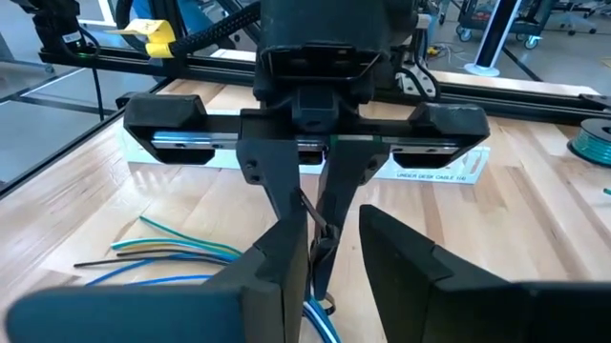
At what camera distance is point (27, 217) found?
0.277 meters

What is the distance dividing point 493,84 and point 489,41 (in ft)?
7.301

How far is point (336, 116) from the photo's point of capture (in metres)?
0.149

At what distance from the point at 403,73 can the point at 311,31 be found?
1.395 feet

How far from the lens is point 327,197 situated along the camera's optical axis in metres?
0.154

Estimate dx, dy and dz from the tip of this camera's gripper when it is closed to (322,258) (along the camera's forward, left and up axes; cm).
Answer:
(4.0, 0.2, -2.4)

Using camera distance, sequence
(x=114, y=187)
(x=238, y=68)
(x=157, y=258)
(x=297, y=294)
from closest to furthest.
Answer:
(x=297, y=294), (x=157, y=258), (x=114, y=187), (x=238, y=68)

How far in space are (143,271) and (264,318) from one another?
24.1 cm

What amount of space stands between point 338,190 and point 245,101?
1.207ft

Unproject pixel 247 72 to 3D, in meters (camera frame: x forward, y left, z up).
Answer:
(0.530, 0.096, 0.170)

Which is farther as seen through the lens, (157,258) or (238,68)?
(238,68)

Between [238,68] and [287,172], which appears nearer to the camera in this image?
[287,172]

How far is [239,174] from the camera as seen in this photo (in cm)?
34.2

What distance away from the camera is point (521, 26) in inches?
108.69

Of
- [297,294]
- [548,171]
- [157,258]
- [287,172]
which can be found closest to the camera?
[297,294]

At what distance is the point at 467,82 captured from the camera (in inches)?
22.69

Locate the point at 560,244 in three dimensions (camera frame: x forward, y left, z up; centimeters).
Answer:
(27.9, -23.6, -6.7)

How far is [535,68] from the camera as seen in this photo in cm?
248.8

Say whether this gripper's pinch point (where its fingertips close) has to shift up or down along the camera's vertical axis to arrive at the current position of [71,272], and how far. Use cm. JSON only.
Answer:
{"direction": "down", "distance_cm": 6.1}

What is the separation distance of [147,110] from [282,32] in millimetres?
82

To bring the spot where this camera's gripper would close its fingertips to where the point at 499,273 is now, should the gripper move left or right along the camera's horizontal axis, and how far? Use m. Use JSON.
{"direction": "right", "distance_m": 0.152}

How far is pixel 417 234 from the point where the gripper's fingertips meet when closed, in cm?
3.5

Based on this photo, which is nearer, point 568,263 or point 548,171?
point 568,263

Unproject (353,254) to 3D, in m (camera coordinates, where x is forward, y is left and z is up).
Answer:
(0.263, -0.043, -0.072)

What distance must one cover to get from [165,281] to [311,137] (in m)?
0.171

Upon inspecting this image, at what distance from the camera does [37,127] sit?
159.3 centimetres

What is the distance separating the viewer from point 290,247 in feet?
0.236
